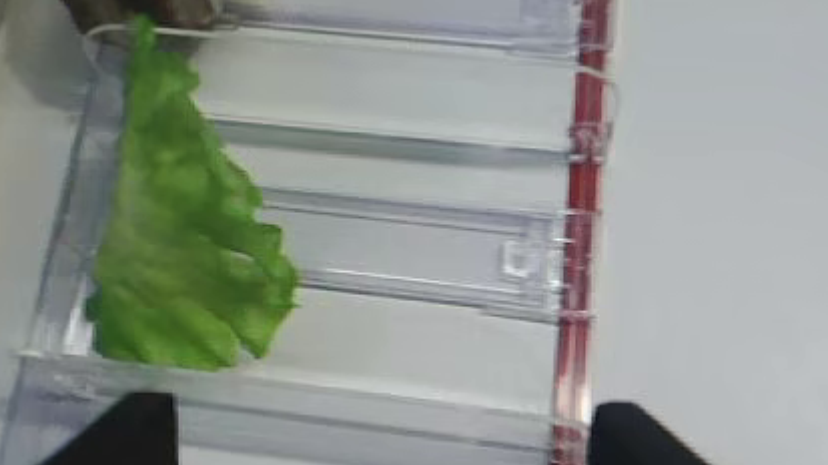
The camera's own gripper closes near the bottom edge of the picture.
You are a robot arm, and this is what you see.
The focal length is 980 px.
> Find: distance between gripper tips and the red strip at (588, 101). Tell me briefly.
Around 0.254 m to the red strip at (588, 101).
